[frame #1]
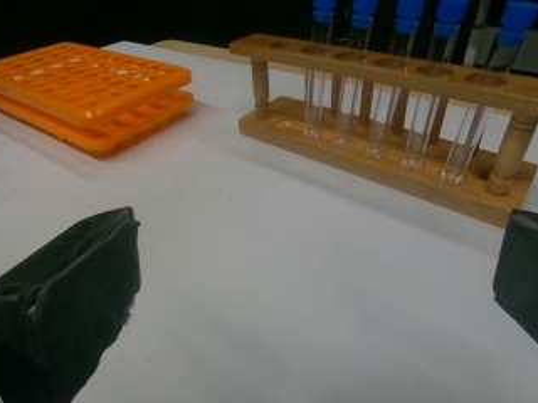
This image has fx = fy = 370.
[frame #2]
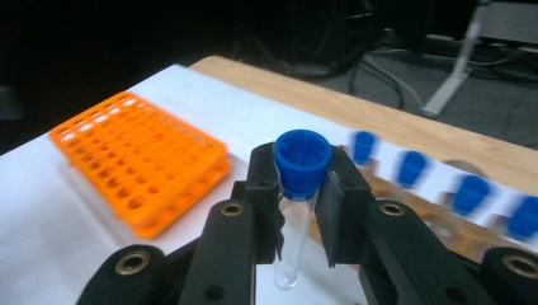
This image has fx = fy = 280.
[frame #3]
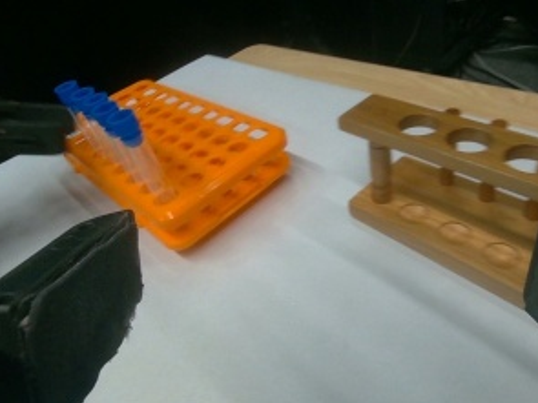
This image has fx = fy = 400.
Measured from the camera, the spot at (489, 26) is 174.7 cm away.
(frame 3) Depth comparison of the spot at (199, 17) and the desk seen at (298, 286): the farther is the spot at (199, 17).
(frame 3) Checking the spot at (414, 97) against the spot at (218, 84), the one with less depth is the spot at (414, 97).
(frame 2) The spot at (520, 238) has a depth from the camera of 13.3 cm.
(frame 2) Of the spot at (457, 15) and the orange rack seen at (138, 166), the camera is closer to the orange rack seen at (138, 166).
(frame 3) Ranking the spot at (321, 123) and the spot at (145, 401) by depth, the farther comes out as the spot at (321, 123).
